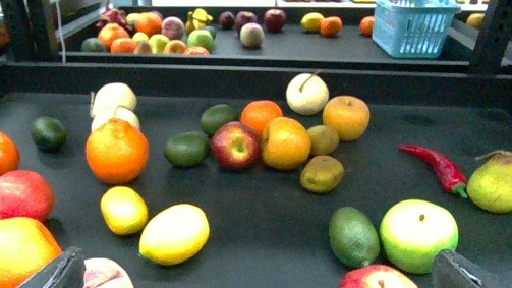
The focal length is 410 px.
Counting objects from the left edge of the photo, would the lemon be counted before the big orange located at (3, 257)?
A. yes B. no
B. no
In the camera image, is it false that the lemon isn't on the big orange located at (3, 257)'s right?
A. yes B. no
A. yes
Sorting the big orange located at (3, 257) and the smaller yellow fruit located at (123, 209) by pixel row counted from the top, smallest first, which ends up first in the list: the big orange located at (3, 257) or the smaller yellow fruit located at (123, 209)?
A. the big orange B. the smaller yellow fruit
B. the smaller yellow fruit
